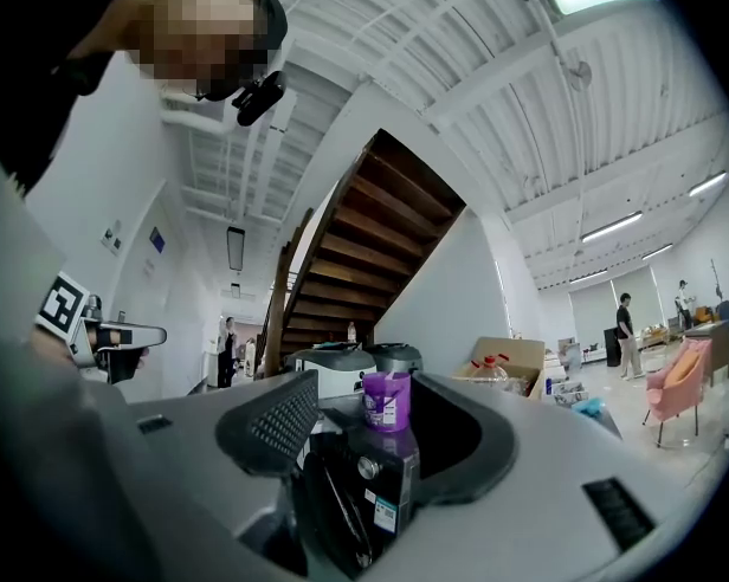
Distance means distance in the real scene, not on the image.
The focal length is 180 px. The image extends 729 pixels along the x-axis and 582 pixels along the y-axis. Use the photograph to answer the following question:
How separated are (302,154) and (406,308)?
195.0cm

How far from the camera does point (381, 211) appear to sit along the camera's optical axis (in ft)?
4.819

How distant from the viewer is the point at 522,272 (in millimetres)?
1758

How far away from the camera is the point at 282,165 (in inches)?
51.63

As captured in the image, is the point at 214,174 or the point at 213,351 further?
the point at 213,351

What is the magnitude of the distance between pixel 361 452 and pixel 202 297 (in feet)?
12.273

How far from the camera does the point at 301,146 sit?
1.163 m

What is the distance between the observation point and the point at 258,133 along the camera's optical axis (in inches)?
31.37

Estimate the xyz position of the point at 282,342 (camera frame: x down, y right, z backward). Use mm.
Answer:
(674, -1067, -2155)

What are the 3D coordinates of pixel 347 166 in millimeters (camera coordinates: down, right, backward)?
(-930, -127, -1160)

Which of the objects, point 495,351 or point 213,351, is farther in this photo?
point 213,351

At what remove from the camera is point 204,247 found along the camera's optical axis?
7.400 feet

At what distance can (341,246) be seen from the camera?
5.124 feet

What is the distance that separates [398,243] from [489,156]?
1.195 meters

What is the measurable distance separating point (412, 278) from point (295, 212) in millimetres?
1510

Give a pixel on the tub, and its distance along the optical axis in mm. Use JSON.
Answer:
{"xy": [386, 399], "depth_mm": 475}

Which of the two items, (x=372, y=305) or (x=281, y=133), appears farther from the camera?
(x=372, y=305)

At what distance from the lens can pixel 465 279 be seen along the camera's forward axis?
1644 mm
